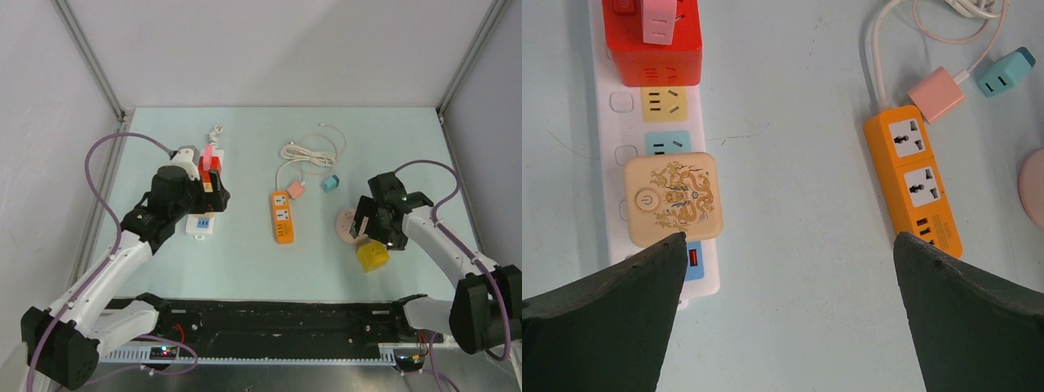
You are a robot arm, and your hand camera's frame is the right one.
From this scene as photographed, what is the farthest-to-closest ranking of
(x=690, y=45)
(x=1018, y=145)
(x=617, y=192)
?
1. (x=1018, y=145)
2. (x=617, y=192)
3. (x=690, y=45)

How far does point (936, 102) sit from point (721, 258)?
26.0 centimetres

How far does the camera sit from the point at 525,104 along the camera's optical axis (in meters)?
0.284

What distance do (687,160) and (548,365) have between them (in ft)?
0.546

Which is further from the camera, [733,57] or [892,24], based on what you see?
[892,24]

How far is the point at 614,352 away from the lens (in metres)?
0.091

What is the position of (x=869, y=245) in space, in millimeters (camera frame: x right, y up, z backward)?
(87, -49, -347)

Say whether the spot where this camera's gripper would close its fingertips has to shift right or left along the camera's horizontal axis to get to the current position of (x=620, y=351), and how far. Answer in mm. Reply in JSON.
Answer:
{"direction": "left", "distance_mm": 46}

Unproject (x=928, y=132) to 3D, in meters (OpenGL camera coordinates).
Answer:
(0.159, 0.071, -0.380)

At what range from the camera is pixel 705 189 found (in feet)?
0.738

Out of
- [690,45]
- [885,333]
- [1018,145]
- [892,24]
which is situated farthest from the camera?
[1018,145]

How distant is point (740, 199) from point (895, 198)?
0.491 ft

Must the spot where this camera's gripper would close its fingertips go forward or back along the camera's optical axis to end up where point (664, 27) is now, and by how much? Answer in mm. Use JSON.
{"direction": "forward", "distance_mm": 53}

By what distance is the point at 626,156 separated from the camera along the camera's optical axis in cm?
27.1

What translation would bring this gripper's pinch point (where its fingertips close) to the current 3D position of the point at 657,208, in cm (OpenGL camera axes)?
(-7.9, 1.2, -6.6)

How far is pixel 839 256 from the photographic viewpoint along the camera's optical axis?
337mm

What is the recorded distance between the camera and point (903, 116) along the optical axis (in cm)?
33.8

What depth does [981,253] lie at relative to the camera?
38.0 cm

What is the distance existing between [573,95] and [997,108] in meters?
0.447

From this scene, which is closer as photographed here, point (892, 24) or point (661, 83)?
point (661, 83)

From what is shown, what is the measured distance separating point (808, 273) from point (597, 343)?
0.839 ft

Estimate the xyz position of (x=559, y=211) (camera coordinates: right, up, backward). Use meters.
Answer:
(-0.177, -0.012, -0.282)

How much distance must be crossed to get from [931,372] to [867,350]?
9.79 inches

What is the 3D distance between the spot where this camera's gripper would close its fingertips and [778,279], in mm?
180

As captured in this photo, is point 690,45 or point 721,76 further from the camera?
point 721,76

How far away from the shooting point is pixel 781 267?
0.321 m

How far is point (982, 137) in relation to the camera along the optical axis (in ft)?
1.310
